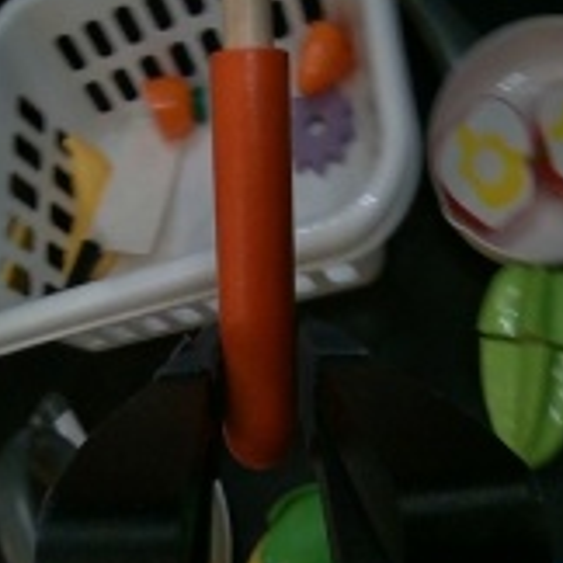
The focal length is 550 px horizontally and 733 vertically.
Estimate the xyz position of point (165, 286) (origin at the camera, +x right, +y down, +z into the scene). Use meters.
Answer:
(-0.059, 0.002, 0.271)

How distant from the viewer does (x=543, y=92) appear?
32.4cm

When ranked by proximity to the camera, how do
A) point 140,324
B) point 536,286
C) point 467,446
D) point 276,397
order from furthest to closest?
point 140,324 > point 536,286 > point 276,397 > point 467,446

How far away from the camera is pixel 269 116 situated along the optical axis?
120 mm

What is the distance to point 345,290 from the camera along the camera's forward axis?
1.146 feet

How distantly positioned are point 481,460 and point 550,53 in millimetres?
299

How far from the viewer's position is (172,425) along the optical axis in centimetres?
9.2

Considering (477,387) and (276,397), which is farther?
(477,387)

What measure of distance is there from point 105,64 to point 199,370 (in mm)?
342

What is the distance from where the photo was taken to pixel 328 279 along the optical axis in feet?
1.076

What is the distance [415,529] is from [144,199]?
1.177 feet

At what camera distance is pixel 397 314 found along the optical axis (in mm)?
335

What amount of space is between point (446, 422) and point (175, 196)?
33.9 cm

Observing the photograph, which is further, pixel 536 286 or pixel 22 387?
pixel 22 387

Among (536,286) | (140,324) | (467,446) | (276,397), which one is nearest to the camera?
(467,446)

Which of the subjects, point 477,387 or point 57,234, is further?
point 57,234

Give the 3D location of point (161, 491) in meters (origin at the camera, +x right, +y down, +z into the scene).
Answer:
(-0.017, 0.022, 0.076)

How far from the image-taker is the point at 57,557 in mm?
69

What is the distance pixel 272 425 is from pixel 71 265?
0.312 meters

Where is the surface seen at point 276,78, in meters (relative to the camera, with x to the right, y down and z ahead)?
(-0.001, -0.034, 0.121)

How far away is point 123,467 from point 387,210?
187 millimetres

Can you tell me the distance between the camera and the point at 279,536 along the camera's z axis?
0.933 feet

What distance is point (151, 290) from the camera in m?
0.274
